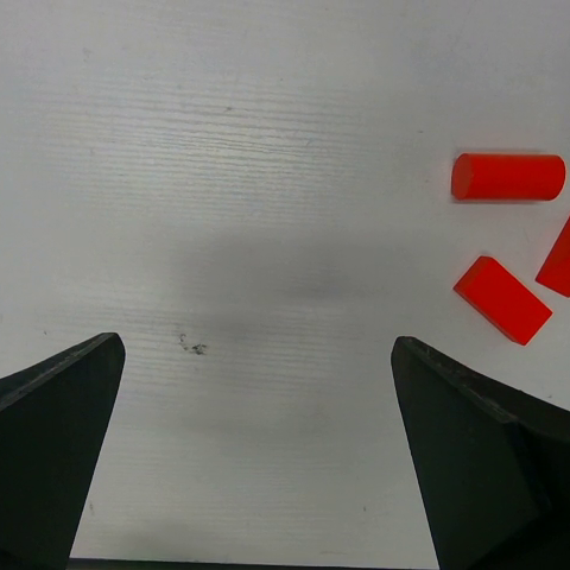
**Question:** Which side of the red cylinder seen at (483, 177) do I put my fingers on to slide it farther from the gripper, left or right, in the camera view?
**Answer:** left

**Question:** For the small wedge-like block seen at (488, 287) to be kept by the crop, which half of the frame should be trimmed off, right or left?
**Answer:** left

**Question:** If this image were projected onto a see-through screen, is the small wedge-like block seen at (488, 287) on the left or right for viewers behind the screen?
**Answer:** left

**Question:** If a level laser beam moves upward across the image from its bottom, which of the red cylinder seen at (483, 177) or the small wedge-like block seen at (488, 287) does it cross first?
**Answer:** the small wedge-like block

